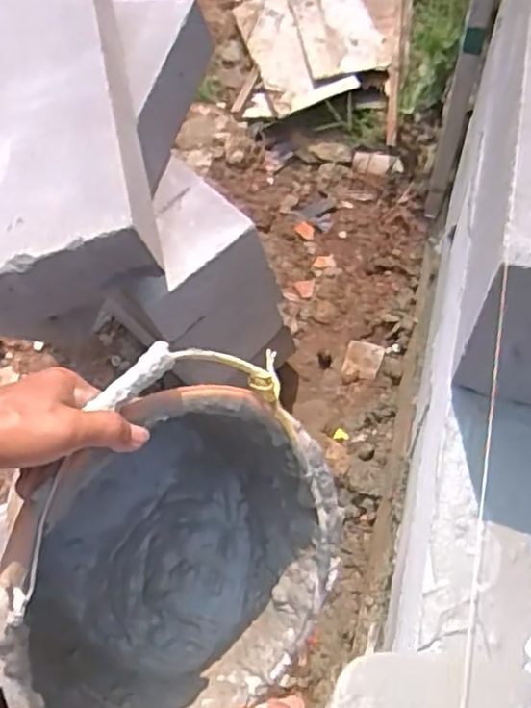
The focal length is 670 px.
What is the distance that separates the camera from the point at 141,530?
2.048 feet

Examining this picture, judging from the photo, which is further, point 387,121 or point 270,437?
point 387,121

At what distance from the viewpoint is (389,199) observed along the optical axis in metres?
1.48

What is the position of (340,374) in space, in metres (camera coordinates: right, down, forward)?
(0.149, 0.042, 1.312)

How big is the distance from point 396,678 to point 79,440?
0.29 metres

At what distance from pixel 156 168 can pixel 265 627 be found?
720 mm

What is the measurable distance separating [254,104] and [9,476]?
1.03 m

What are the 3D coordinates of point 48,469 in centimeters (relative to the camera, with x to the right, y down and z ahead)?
(-13.4, 7.3, 42.9)

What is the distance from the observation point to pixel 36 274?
76.5 centimetres

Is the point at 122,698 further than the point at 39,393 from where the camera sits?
Yes

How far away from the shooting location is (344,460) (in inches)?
46.99

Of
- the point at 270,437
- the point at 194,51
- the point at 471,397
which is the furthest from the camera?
the point at 194,51

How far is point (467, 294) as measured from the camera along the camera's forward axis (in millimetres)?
645

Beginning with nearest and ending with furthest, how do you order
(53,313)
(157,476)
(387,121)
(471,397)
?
1. (471,397)
2. (157,476)
3. (53,313)
4. (387,121)

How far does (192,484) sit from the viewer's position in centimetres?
64.6

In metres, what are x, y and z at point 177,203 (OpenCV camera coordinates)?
(-0.128, -0.222, 1.011)

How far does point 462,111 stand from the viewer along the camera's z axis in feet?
4.16

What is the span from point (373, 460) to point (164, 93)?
2.266ft

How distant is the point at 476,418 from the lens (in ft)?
1.92

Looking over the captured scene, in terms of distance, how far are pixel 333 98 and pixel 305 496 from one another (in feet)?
4.03

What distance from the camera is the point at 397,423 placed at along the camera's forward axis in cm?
120.1

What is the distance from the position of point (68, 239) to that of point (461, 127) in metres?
0.86
